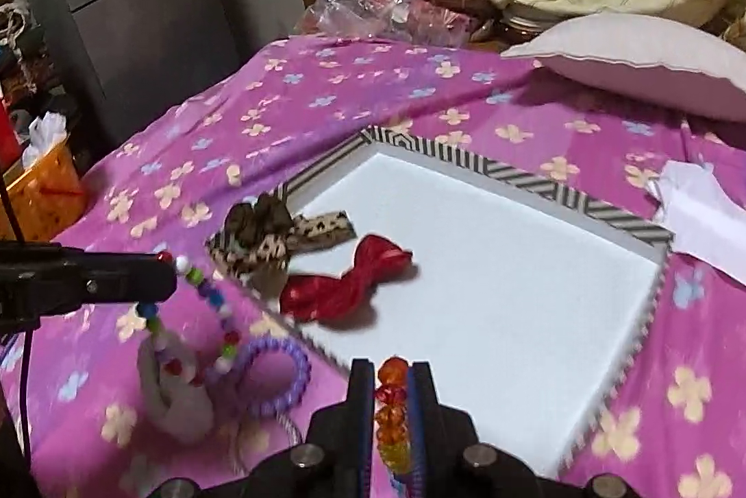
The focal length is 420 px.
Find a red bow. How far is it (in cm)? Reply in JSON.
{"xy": [308, 298], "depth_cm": 30.2}
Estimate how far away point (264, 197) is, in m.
0.359
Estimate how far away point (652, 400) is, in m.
0.218
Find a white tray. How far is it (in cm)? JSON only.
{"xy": [525, 302], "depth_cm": 29.4}
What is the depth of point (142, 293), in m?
0.157
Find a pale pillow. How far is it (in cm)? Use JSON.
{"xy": [655, 60], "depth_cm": 36.6}
